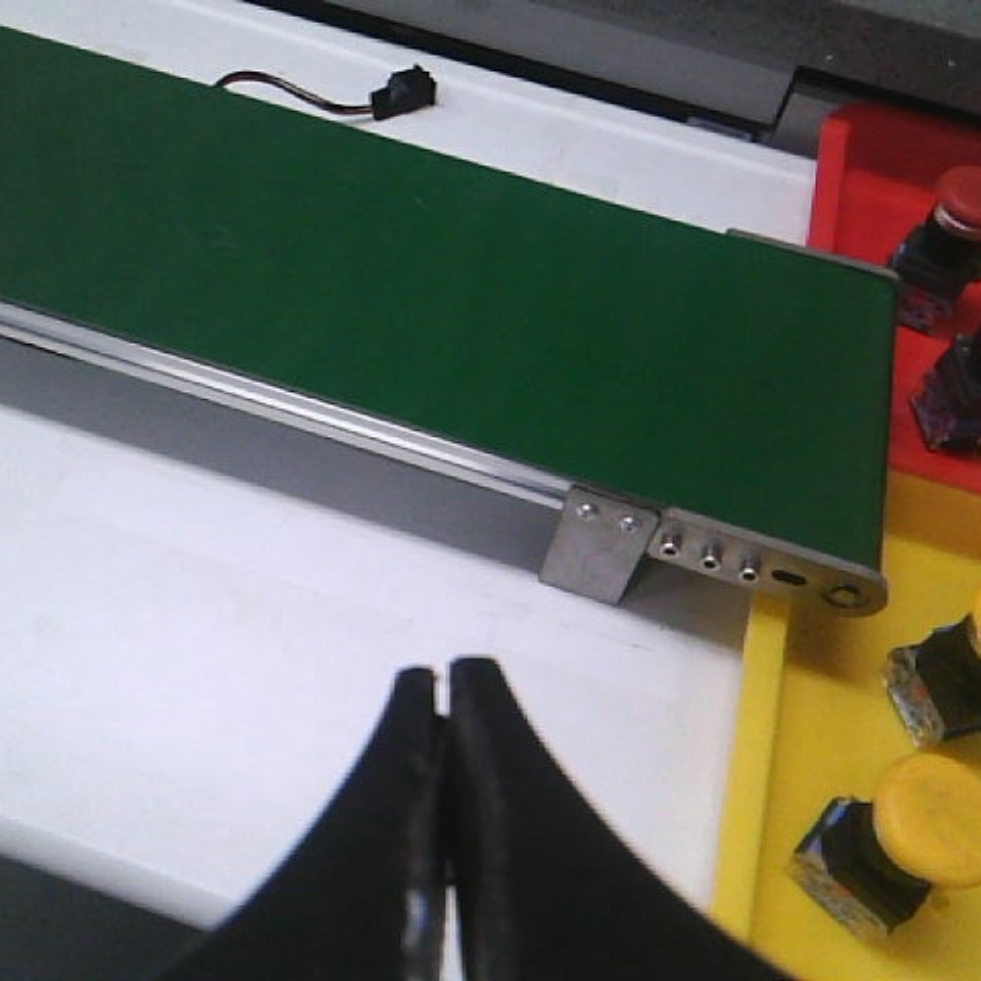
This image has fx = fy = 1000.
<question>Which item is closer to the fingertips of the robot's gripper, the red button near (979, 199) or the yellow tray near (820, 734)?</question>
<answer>the yellow tray</answer>
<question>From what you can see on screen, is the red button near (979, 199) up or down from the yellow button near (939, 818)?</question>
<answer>up</answer>
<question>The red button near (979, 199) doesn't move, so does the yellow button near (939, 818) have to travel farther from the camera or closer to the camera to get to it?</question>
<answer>farther</answer>
